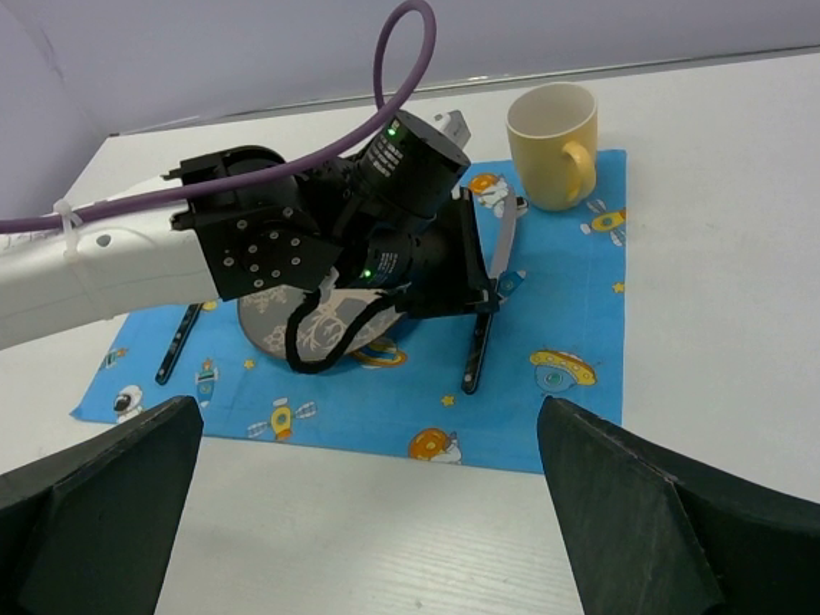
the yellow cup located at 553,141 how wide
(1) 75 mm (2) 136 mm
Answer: 1
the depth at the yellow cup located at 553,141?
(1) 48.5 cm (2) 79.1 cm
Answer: 1
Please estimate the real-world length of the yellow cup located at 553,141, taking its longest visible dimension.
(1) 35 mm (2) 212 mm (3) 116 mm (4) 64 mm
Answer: 3
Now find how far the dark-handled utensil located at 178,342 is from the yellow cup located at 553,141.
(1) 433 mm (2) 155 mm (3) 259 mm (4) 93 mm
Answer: 1
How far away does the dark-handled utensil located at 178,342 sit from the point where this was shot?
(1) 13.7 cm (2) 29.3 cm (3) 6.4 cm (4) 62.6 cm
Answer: 4
